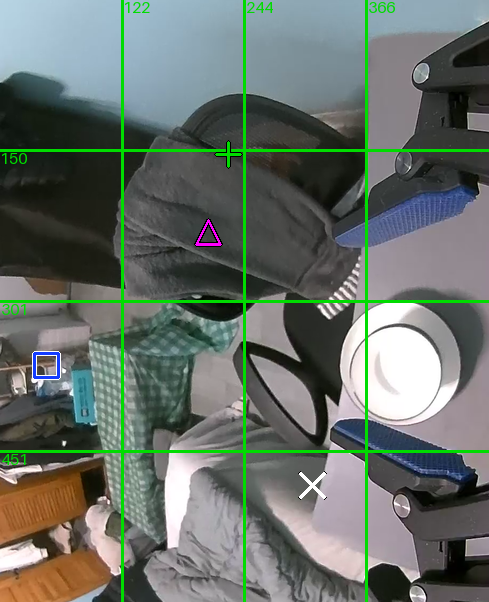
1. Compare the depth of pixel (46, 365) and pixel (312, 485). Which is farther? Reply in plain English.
In terms of distance to the camera, between pixel (46, 365) and pixel (312, 485) the larger belongs to pixel (46, 365).
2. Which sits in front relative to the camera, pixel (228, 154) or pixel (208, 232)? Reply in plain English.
In the depth comparison of pixel (228, 154) and pixel (208, 232), the closer one is pixel (228, 154).
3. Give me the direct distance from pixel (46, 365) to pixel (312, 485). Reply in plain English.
The distance of pixel (46, 365) from pixel (312, 485) is about 174.7 cm.
